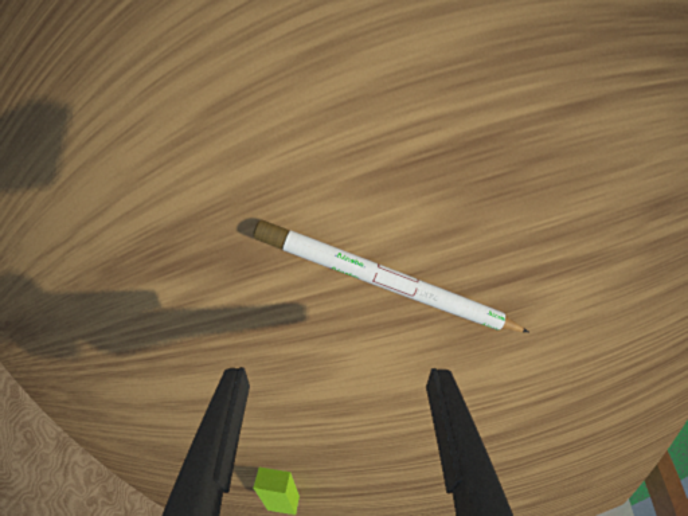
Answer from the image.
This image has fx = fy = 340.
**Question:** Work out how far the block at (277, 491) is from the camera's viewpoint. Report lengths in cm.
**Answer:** approx. 23.0cm

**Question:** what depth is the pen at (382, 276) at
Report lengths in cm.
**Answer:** approx. 13.2cm

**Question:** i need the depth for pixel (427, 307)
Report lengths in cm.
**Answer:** approx. 14.6cm

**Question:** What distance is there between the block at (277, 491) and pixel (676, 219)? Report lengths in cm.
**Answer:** approx. 32.5cm

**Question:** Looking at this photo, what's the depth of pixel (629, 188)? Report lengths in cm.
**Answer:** approx. 10.7cm

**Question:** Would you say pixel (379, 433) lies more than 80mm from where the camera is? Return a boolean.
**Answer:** true

